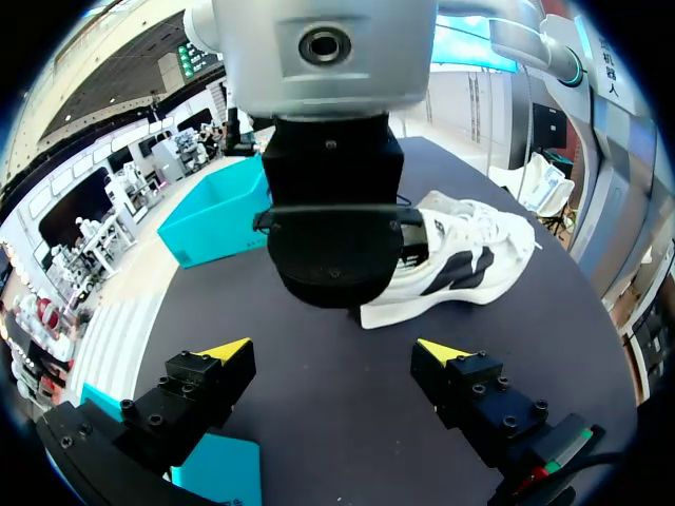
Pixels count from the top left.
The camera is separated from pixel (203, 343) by 33.7 centimetres.
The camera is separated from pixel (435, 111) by 371.0 centimetres.
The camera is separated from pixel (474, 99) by 242.8 centimetres.
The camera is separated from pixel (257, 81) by 5.7 centimetres.
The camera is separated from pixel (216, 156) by 572.7 centimetres.
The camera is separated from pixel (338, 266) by 9.9 centimetres.
